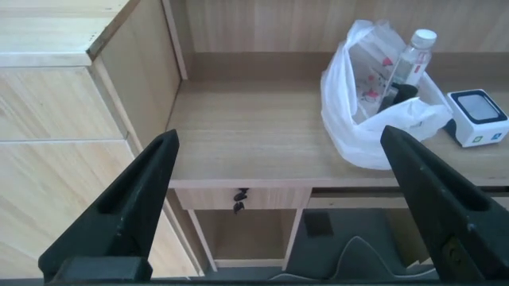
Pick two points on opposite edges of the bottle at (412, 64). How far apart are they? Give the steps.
Actual span ≈ 5.0 cm
Edges: (398, 58), (423, 70)
Span in the image = sqrt((423 - 398)^2 + (70 - 58)^2) = 28 px
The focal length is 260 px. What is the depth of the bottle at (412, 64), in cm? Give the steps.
Distance from the camera = focal length * actual span / span in the image = 260 * 5.0 / 28 = 46.4 cm
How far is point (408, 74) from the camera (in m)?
0.503
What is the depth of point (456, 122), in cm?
52.9
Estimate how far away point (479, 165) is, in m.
0.510
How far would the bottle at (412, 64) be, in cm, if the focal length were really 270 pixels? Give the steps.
Distance from the camera = focal length * actual span / span in the image = 270 * 5.0 / 28 = 48.2 cm
